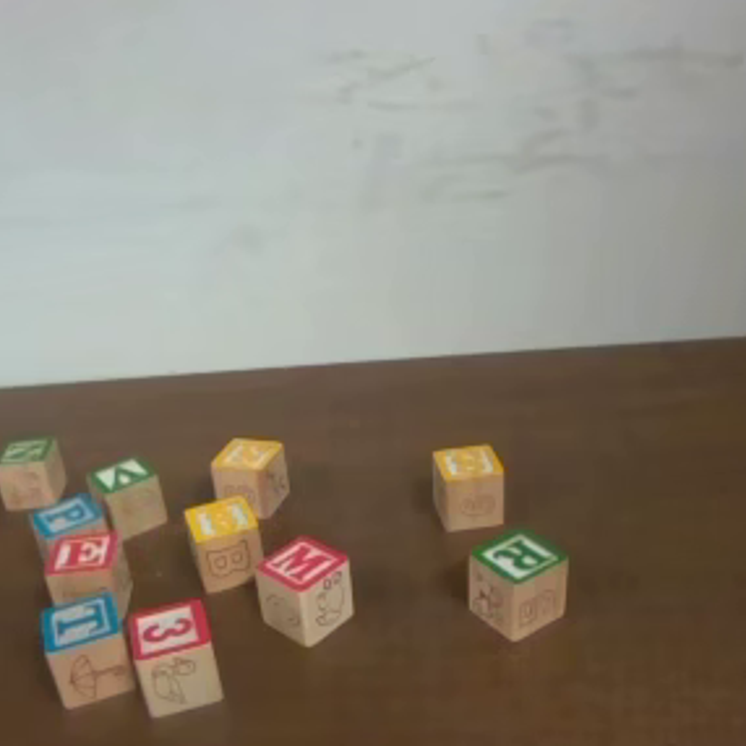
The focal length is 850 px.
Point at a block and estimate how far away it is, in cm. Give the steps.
Location: (173, 653)
Edge pixels: (161, 608), (186, 709)
Apparent span = √((186 - 161)² + (709 - 608)²) = 104 px
Real span ≈ 4.1 cm
Depth = focal length × real span / apparent span = 850 × 4.1 / 104 = 33.5 cm
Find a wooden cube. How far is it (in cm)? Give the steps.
Location: (520, 564)
Edge pixels: (513, 640), (521, 531)
Apparent span = √((521 - 513)² + (640 - 531)²) = 109 px
Real span ≈ 4.6 cm
Depth = focal length × real span / apparent span = 850 × 4.6 / 109 = 35.9 cm
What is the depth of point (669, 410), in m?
0.520
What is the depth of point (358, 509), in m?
0.454
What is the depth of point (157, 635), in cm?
33.3
